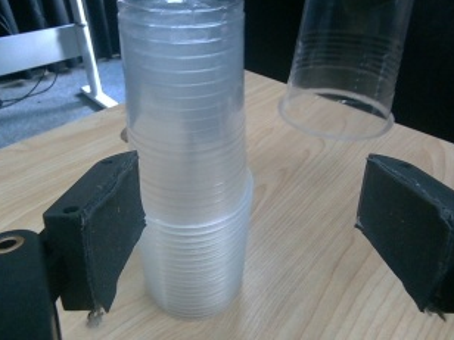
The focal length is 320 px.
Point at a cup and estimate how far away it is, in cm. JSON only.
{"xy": [336, 100], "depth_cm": 16.8}
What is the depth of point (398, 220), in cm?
8.3
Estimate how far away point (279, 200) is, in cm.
30.3
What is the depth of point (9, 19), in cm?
166.6
